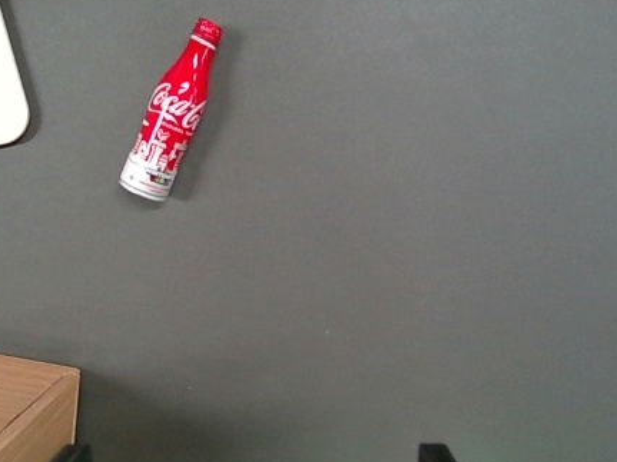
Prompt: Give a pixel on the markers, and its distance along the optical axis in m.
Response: Not found.

Prompt: Say how much deeper pixel column 109, row 432 sits than the bottle at column 173, row 115. Round it.
Response: Around 0.11 metres.

